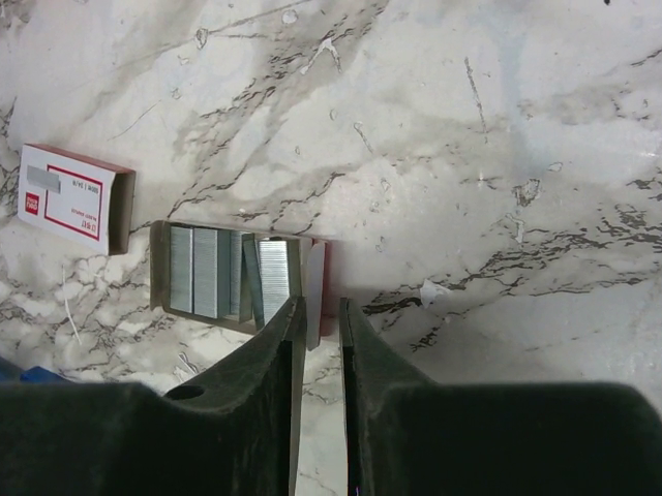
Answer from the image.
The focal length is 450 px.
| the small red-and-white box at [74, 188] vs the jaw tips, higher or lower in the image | higher |
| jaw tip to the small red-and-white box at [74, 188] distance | 13.9 cm |
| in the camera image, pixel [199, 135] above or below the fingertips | above |
